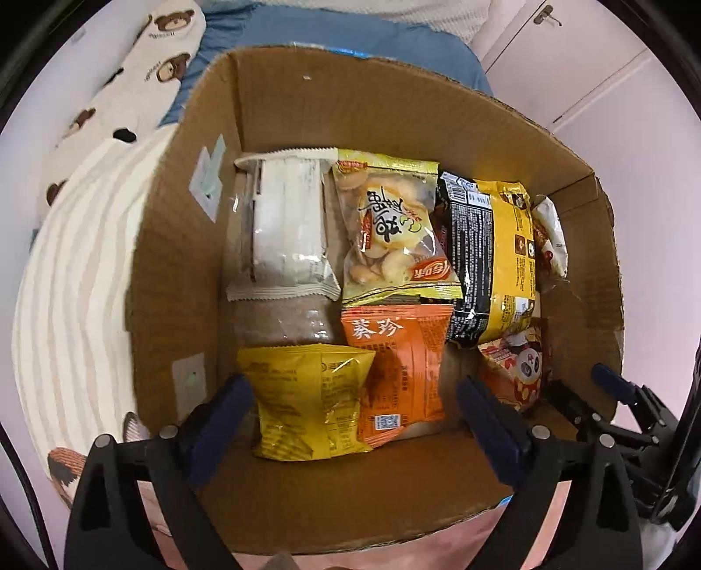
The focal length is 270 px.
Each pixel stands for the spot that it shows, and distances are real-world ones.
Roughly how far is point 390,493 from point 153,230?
0.572 feet

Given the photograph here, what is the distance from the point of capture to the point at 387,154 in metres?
0.20

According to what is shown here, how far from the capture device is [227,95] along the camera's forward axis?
0.386 feet

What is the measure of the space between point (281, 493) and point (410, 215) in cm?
19.4

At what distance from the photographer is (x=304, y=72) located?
11.9 centimetres

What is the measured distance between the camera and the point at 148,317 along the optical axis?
0.09 metres

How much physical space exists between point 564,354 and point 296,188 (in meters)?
0.29

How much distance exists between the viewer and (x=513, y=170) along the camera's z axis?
197mm

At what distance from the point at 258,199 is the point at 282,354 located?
0.10 metres

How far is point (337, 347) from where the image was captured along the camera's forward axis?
164 millimetres

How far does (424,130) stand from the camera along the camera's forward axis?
0.17 meters

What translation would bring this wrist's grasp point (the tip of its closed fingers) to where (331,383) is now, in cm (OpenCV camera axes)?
(-1.1, 1.9, 2.5)

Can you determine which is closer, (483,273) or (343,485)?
(343,485)

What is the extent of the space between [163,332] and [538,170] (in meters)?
0.30

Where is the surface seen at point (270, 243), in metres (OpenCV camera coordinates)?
(-0.049, -0.030, 0.160)

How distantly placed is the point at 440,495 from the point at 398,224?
17.1cm

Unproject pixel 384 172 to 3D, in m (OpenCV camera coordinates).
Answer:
(0.026, -0.092, 0.192)

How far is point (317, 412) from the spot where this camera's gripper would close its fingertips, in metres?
0.05

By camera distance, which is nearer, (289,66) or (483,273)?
(289,66)

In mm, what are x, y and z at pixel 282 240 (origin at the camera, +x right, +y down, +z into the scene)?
(-42, -33, 161)

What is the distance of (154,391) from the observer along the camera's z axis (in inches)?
3.35

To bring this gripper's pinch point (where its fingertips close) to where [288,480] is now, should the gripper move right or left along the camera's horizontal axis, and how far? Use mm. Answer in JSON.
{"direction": "left", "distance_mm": 37}

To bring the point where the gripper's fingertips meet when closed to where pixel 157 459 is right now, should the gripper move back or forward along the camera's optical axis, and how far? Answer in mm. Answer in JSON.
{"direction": "back", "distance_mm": 80}

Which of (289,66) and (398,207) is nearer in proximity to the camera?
(289,66)

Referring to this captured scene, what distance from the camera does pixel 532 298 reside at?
0.20 meters
